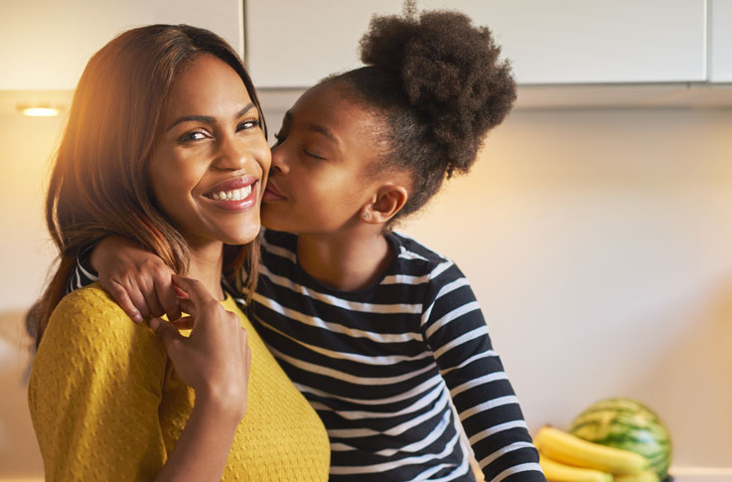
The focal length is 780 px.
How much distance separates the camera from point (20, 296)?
158 cm

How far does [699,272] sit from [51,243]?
131cm

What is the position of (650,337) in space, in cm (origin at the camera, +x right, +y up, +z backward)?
(58, -20, -160)

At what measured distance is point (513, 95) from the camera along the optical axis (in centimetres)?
106

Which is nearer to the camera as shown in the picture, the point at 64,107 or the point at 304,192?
the point at 304,192

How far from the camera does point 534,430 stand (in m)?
1.59

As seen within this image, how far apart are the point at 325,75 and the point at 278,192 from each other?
0.82ft

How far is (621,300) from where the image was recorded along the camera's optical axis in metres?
1.60

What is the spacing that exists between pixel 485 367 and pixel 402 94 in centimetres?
37

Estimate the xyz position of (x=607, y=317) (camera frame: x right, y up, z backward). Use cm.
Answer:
(49, -16, -160)

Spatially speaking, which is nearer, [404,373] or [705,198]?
[404,373]

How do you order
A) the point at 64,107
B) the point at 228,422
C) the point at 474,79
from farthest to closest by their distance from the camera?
the point at 64,107 > the point at 474,79 > the point at 228,422

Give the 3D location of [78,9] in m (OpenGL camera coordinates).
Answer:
(-0.43, 0.34, -1.17)

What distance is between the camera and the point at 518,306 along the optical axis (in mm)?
1597

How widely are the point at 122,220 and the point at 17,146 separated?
2.72 ft

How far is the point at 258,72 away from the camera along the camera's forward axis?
3.89 feet

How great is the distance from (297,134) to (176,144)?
0.23 m

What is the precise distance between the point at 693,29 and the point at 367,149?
21.6 inches

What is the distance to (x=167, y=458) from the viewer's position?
0.77 m

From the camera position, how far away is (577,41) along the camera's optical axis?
1.19 metres

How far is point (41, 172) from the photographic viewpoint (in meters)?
1.57

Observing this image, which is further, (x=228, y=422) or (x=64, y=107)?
(x=64, y=107)

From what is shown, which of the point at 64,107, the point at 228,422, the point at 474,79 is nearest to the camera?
the point at 228,422
